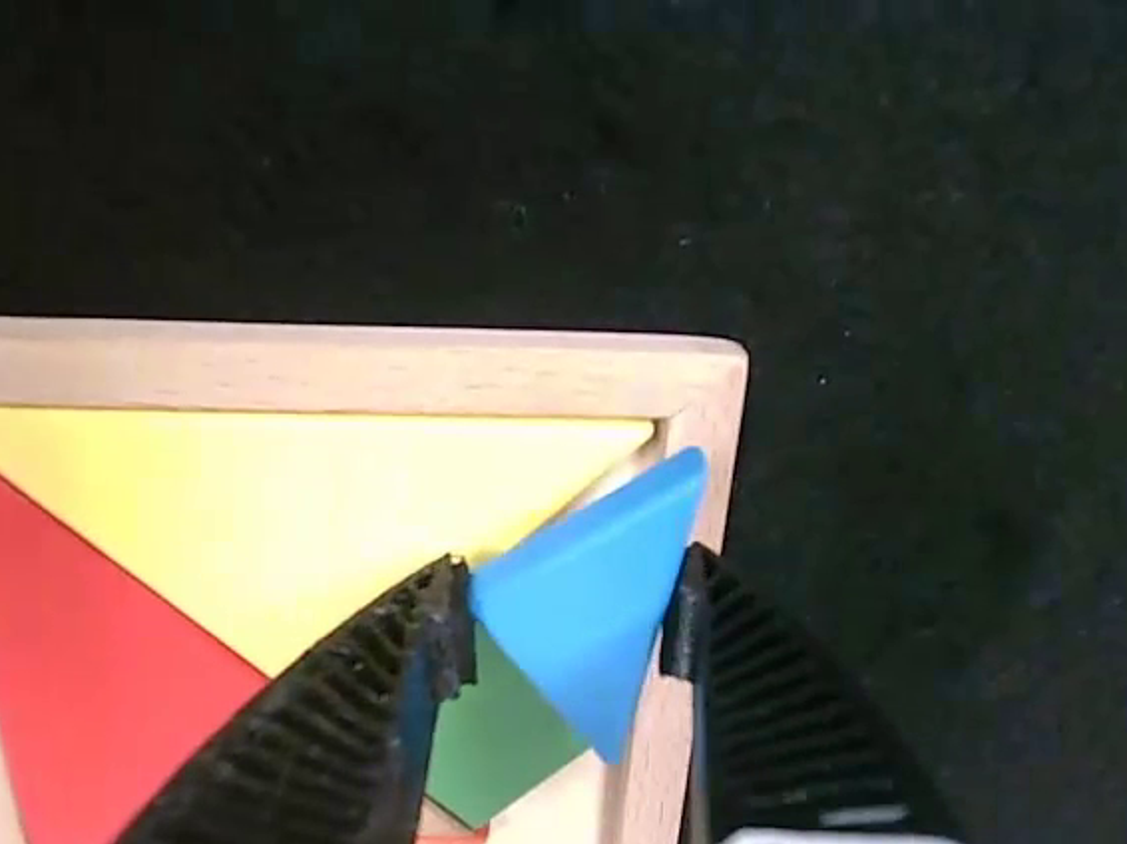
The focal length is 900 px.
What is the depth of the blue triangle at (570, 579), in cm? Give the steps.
Actual size ≈ 2.3 cm
Edges: (497, 557), (664, 609)
Size in the image = sqrt((664 - 497)^2 + (609 - 557)^2) = 175 px
Distance from the camera = focal length * actual size / size in the image = 900 * 2.3 / 175 = 11.8 cm
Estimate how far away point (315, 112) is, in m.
0.12
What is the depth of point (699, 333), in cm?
13.3
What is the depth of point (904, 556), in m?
0.15
